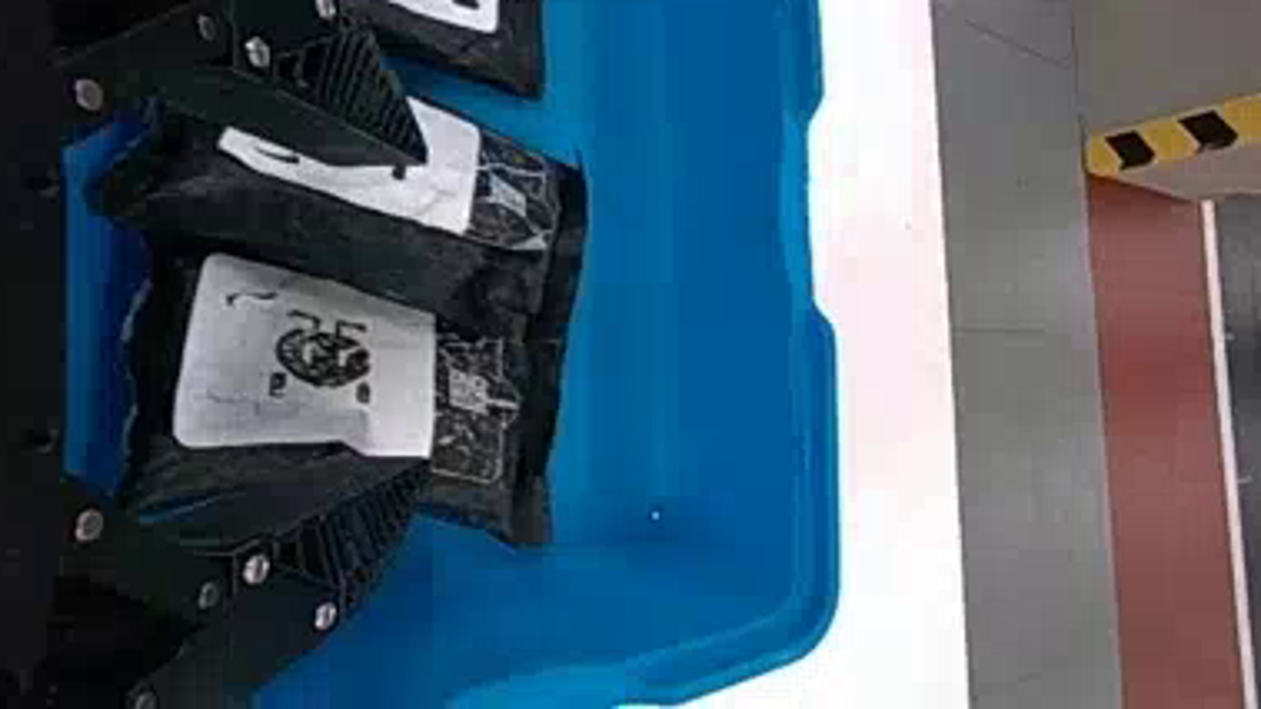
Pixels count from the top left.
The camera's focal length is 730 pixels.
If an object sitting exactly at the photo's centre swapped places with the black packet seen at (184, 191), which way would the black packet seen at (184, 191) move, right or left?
Right
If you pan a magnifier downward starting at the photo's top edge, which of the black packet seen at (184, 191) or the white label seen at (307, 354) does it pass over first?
The black packet
